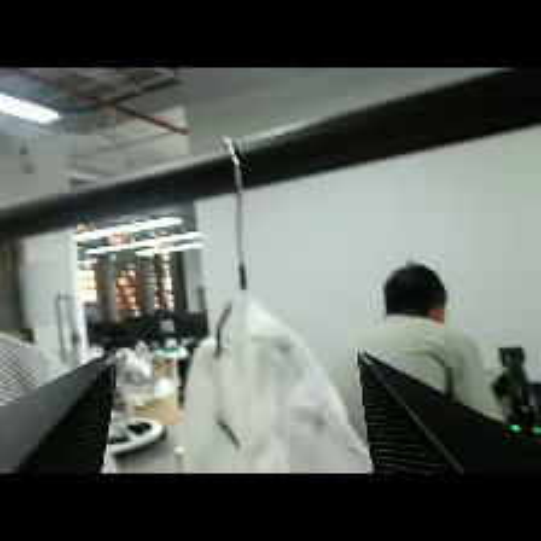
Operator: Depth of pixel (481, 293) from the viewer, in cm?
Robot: 292.3 cm
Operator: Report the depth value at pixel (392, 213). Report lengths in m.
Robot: 3.158 m
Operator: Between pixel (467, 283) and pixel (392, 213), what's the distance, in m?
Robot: 0.567 m
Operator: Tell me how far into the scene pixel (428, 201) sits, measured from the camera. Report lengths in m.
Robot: 3.069 m
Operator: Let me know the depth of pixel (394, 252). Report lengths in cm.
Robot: 314.3 cm
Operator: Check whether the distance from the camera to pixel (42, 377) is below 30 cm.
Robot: no
